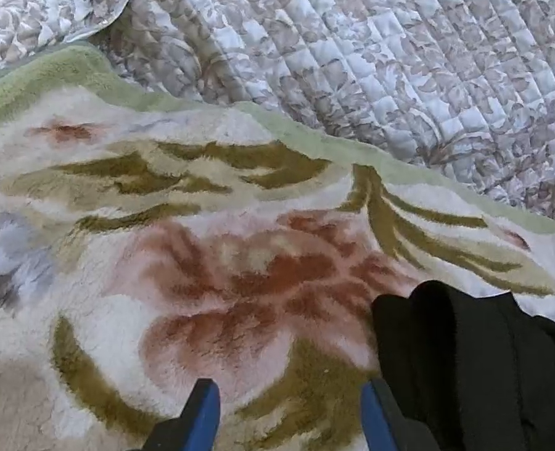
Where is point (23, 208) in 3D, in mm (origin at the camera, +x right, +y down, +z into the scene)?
(-159, -17, 201)

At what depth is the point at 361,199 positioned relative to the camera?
362 millimetres

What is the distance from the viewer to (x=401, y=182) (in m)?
0.41

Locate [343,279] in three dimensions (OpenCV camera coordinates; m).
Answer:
(0.044, 0.036, 0.249)

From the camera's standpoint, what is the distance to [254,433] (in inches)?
5.95

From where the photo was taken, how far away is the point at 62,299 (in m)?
0.16

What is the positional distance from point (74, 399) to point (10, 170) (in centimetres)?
18.2

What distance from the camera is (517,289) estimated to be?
0.31 metres

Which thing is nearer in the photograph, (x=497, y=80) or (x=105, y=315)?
(x=105, y=315)

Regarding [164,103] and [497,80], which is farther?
[497,80]

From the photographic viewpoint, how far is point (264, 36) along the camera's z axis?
438 mm

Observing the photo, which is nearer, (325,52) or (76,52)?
(76,52)

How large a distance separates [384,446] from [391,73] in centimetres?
47.3

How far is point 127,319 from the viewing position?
0.600 ft

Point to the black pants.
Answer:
[497,377]

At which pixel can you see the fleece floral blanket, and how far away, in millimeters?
(47, 328), 146 millimeters

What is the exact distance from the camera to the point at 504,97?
445 millimetres

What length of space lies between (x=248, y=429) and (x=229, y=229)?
0.515 ft

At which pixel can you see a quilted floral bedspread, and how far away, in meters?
(386,20), 0.442 meters

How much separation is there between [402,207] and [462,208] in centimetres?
7.5
